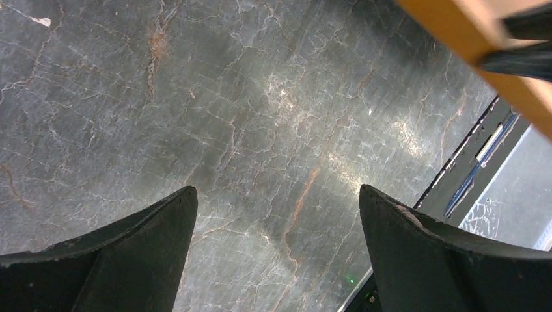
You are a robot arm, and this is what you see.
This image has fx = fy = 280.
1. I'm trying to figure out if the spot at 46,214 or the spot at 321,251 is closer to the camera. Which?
the spot at 46,214
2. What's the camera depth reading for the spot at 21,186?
0.164 metres
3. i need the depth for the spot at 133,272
0.083 metres
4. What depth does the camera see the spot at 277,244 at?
0.271 metres
